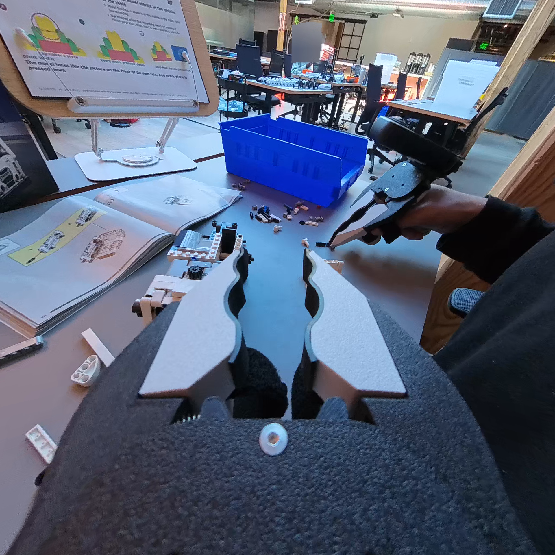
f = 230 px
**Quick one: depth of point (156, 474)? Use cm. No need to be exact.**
4

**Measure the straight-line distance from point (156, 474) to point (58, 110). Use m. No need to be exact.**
0.52

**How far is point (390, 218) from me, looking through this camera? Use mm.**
316

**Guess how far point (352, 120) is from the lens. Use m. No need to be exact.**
4.91

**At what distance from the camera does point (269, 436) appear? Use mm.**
52

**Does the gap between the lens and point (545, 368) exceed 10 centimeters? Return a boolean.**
True

